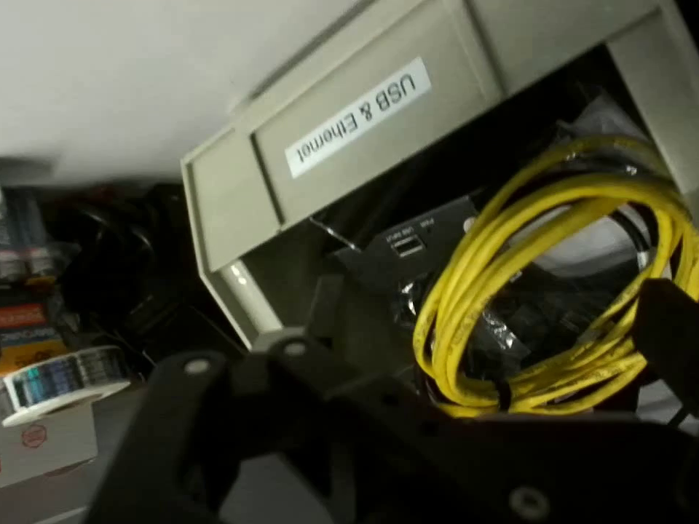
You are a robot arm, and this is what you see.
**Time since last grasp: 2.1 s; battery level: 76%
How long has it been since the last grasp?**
2.1 s

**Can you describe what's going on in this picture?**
A dark gripper is held over an open, pale bin labelled "USB & Ethernet", which appears upside down from this view. Inside are a coiled yellow cable, a dark metal piece with a port and some items in clear plastic bags. Other clutter, including a roll with a colourful pattern, sits off to the left.

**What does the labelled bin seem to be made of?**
Rigid plastic

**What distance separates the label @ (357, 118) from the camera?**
19.9 cm.

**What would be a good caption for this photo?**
A gripper reaches over an open bin of cables and computer parts.

